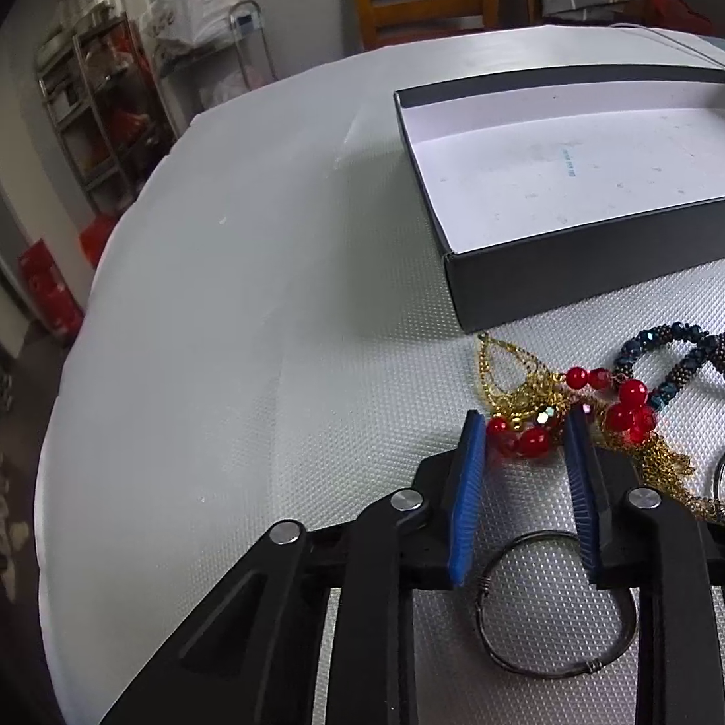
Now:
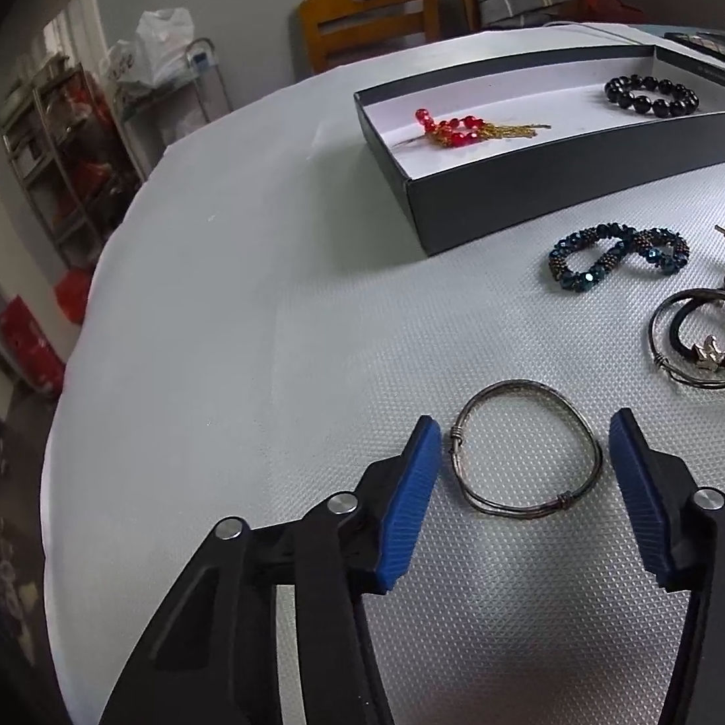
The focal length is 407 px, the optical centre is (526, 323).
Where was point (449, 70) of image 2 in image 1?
[506, 75]
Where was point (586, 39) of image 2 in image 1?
[659, 52]
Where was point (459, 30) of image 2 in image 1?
[519, 18]
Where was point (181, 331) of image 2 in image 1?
[177, 368]
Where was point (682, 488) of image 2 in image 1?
on the gripper
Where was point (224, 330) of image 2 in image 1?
[222, 383]
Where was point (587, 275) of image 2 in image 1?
[656, 396]
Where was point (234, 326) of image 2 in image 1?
[233, 380]
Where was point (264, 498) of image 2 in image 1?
hidden
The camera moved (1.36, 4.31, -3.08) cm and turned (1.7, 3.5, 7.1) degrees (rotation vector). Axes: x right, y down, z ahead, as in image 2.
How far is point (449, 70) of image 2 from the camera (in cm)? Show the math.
Match in image 1: (506, 75)
Lens distortion: too large to triangulate
Estimated depth ≈ 26.6 cm
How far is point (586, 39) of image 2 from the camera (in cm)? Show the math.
Match in image 1: (659, 52)
Lens distortion: too large to triangulate
Estimated depth ≈ 48.6 cm
